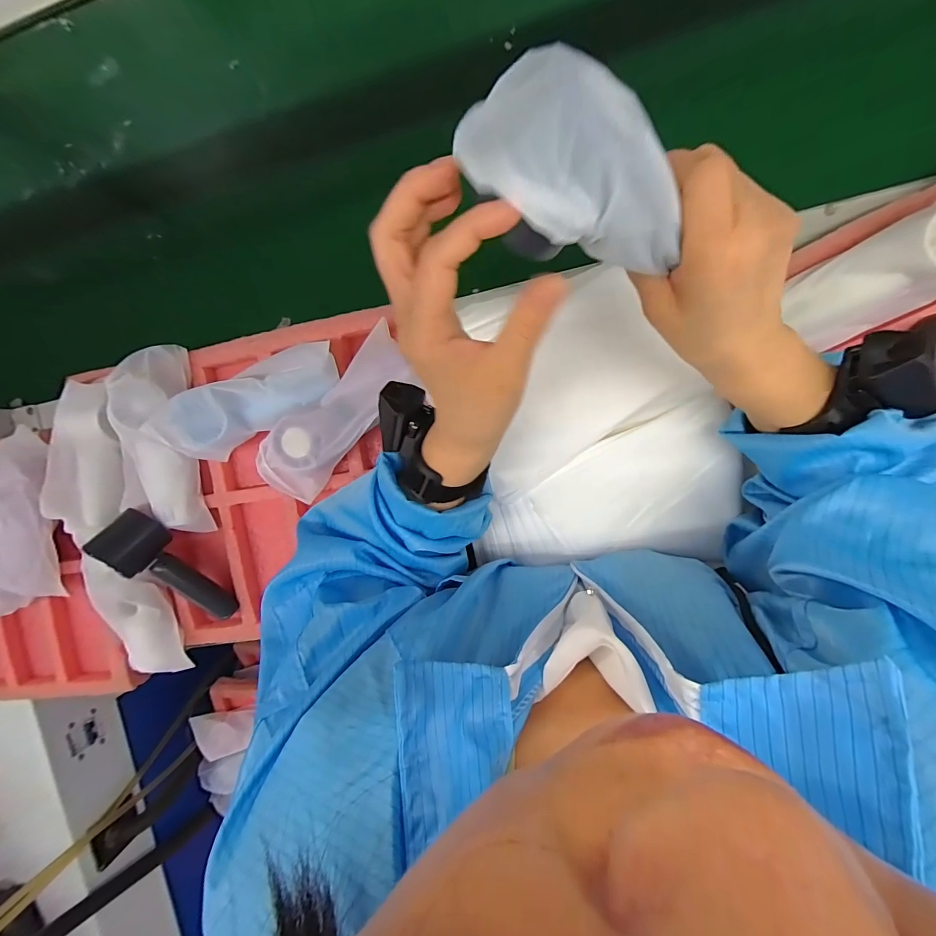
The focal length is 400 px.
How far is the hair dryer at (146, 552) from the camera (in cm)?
43.9
